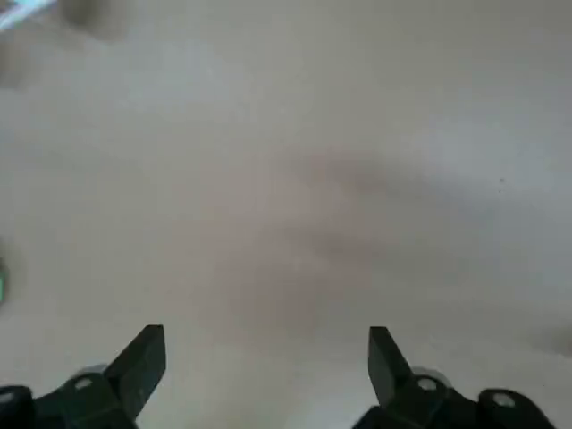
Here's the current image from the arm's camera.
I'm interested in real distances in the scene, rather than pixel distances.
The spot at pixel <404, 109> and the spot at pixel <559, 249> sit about 32.7 centimetres from each other.
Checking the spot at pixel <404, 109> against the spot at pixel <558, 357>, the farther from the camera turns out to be the spot at pixel <558, 357>.
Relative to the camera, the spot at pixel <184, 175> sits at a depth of 50.5 centimetres.
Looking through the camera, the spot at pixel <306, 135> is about 48.9 centimetres away.
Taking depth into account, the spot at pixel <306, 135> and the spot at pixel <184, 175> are 18.5 centimetres apart.
